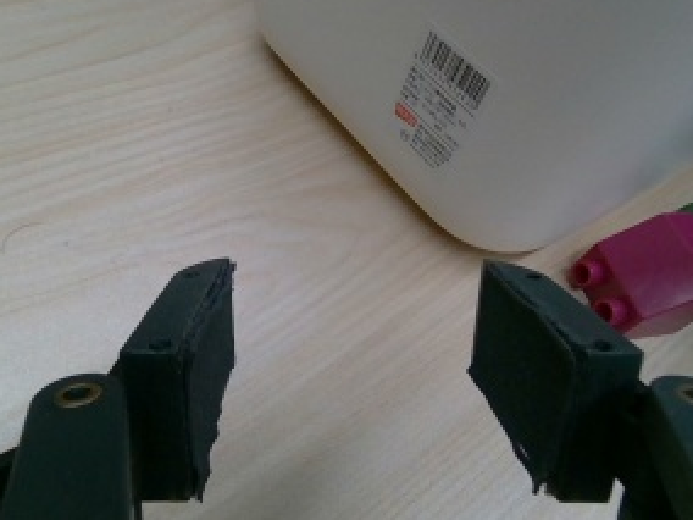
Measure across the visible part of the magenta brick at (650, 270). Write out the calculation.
True size ≈ 3.7 cm
Edges: (628, 231), (683, 326)
Size in pixels = √((683 − 628)² + (326 − 231)²) = 110 px
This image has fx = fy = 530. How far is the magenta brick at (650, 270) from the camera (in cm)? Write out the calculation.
Distance from the camera = focal length × true size ÷ size in pixels = 530 × 3.7 ÷ 110 = 17.8 cm
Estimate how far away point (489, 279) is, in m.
0.095
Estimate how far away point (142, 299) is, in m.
0.155
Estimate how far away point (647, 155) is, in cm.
16.3
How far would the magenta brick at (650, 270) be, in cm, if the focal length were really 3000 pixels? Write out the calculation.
Distance from the camera = focal length × true size ÷ size in pixels = 3000 × 3.7 ÷ 110 = 100.9 cm
